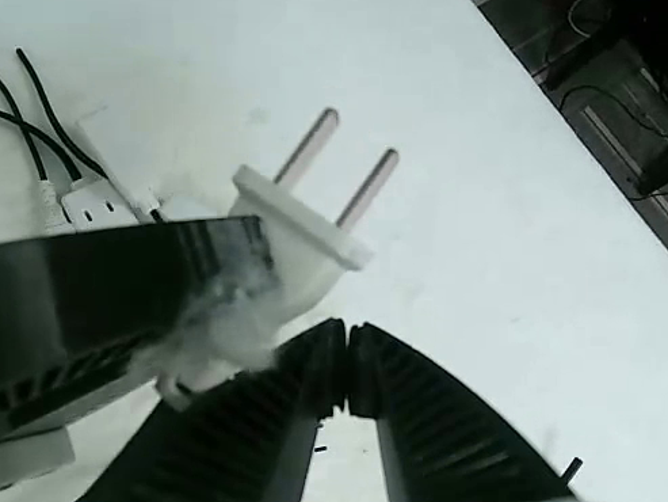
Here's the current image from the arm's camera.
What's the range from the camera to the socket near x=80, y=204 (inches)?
The socket near x=80, y=204 sits about 14.4 inches away.
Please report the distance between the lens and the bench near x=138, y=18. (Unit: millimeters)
The depth is 417 millimeters.
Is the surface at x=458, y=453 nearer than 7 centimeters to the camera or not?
nope
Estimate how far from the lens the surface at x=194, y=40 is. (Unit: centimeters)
Maybe 42.4 centimeters.
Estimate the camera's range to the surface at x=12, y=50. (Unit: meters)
Approximately 0.386 meters.
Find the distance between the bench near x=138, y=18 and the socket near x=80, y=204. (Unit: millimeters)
Around 139 millimeters.
